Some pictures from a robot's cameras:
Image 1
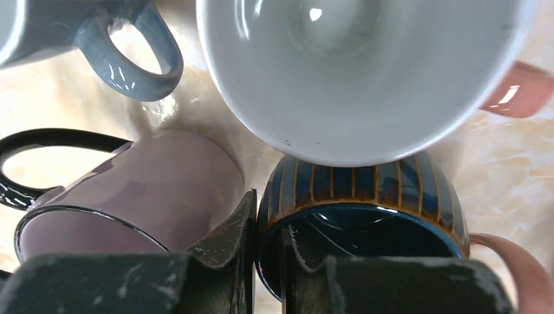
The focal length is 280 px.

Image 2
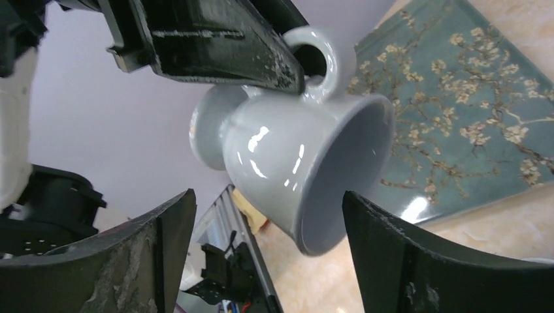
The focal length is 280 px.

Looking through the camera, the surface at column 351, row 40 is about 70.6 cm away.
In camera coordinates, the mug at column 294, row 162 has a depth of 11.5 cm.
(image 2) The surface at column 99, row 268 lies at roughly 6.7 cm from the camera.
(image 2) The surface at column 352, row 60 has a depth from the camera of 11.5 cm.
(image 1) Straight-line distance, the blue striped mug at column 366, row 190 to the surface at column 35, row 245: 14.6 cm.
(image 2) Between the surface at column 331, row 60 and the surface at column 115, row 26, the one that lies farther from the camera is the surface at column 115, row 26.
